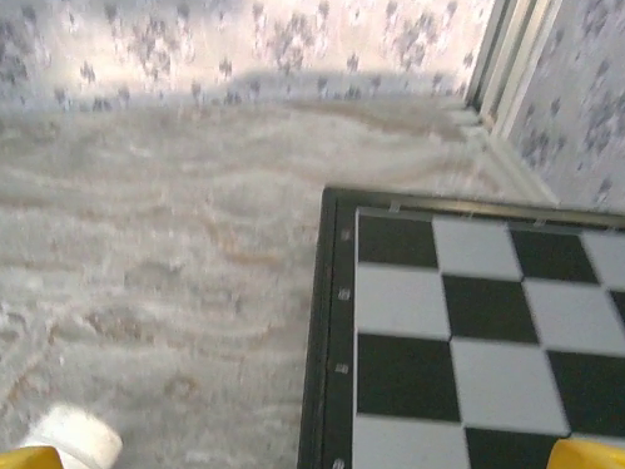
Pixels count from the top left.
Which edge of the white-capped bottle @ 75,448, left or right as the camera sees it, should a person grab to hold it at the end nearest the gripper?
right

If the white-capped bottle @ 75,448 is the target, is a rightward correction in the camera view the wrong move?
yes

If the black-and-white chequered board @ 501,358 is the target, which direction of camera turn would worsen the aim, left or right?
left

